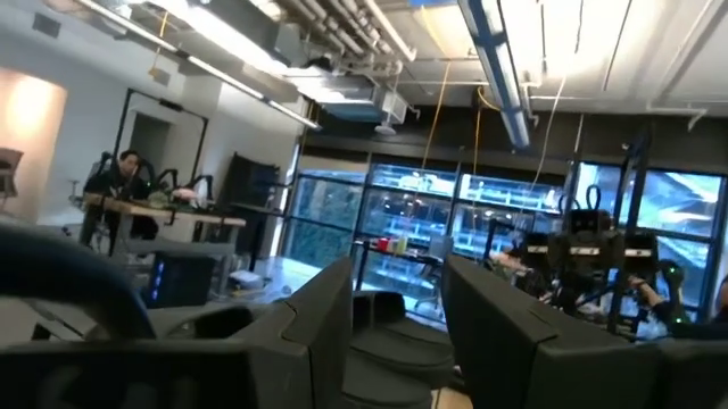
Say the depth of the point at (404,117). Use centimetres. ~514.5 centimetres
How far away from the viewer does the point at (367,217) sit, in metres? ~5.143 metres
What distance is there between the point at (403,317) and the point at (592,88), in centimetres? ~395.4 centimetres
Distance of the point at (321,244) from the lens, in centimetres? ~536.0 centimetres
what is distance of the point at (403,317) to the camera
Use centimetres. ~51.4 centimetres
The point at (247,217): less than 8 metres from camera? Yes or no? yes
